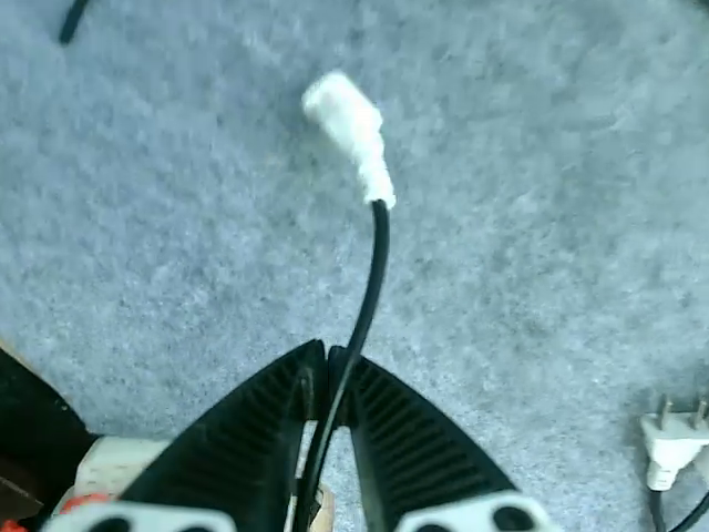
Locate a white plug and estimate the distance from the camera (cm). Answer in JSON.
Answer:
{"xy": [345, 122], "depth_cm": 15.4}

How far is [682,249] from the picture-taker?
17.3cm

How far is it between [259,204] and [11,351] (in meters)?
0.12

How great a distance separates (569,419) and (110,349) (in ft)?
0.61

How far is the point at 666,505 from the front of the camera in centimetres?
22.8

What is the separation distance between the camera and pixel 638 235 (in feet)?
0.56

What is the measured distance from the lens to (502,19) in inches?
5.76

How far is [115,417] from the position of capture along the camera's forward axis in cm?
20.5

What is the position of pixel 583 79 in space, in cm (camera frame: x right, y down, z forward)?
(6.5, -5.7, 15.2)

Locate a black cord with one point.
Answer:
(374,278)

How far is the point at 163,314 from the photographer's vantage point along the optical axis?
0.19 m

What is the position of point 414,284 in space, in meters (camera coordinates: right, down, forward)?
(0.017, 0.006, 0.180)

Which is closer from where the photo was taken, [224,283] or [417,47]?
[417,47]

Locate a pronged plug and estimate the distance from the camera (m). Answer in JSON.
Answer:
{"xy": [672, 443], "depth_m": 0.195}

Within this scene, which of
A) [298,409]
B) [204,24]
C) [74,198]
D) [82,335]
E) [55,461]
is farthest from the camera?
[55,461]

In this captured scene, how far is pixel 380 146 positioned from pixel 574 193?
0.07 meters

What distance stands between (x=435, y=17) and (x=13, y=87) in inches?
5.19

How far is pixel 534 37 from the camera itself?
148 mm

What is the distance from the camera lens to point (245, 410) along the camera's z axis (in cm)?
9.5

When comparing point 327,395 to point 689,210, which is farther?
point 689,210
